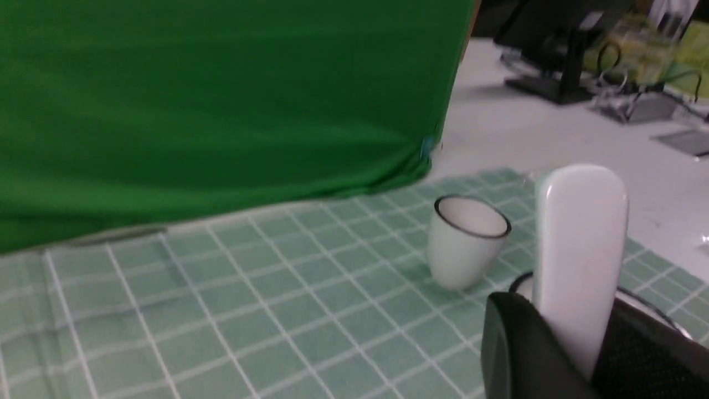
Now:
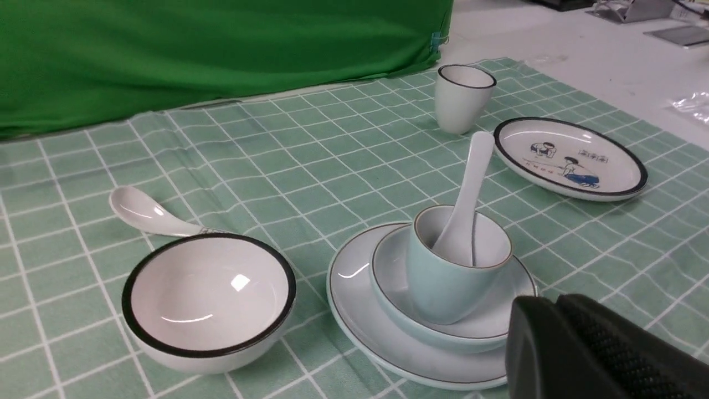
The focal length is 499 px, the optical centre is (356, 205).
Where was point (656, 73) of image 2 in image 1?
[676, 194]
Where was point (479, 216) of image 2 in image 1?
out of view
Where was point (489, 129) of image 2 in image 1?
[500, 283]
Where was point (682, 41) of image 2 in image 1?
[692, 149]
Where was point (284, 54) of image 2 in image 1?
[232, 167]
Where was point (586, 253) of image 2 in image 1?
out of view
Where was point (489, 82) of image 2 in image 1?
[502, 227]
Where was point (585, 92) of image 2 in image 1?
hidden
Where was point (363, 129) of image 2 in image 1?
[329, 279]
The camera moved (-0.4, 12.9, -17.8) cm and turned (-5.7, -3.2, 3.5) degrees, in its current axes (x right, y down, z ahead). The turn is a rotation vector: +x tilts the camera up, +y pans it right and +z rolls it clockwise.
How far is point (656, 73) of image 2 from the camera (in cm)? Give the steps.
In image 1: (676, 194)
Lens distortion: small
Corrected for the turn = (676, 194) rotated by (5.7, 3.2, -3.5) degrees = (717, 121)
Disparity in x = 717 - 656 = 61 px
Pixels from centre = 717 - 356 = 361 px
Depth = (focal length * move right - pixels from centre * move ahead) / disparity = (499 * (-0.4) - 361 * (-17.8)) / 61 = (-199.6 - (-6425.8)) / 61 = 6226.2 / 61 = 102.1 cm
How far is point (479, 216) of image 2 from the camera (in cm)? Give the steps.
In image 1: out of view, so can't triangulate
Estimated depth: about 39.5 cm
